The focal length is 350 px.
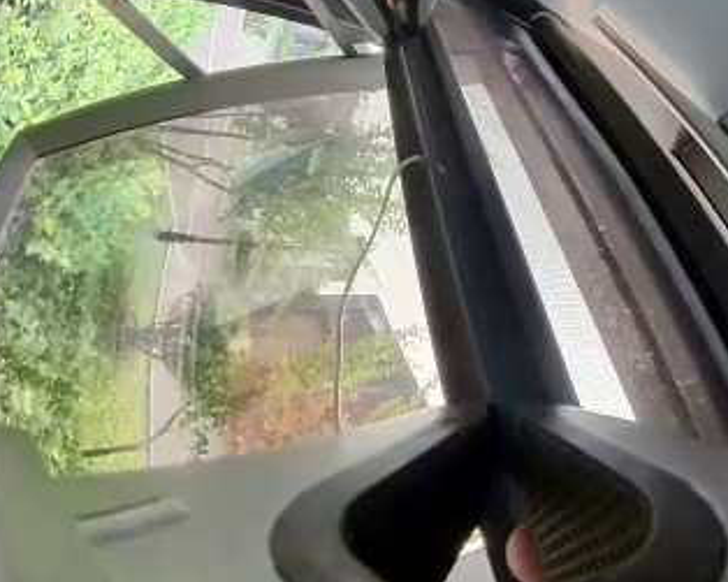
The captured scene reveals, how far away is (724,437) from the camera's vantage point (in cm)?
16.2

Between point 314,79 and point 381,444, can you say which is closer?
point 381,444

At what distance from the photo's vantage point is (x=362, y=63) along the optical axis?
1.386 feet

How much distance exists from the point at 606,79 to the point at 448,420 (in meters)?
0.395

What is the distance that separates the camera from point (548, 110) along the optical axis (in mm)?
320

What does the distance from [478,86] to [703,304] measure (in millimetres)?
410

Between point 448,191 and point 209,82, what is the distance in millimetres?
465

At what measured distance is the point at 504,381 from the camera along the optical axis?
4.37 inches

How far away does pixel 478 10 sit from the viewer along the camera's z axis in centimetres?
34.8

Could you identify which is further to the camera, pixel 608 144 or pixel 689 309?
pixel 608 144

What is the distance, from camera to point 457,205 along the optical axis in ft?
0.425

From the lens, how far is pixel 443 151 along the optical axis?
0.453ft

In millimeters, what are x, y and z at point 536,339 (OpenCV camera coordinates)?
(57, 18, 110)

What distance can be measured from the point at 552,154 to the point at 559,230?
8.8 cm

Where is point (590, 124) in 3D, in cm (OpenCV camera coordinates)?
(22.2, -17.2, 28.0)

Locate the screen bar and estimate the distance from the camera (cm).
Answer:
[457,244], 12.7 cm

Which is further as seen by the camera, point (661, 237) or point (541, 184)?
point (541, 184)

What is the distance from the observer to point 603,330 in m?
0.256
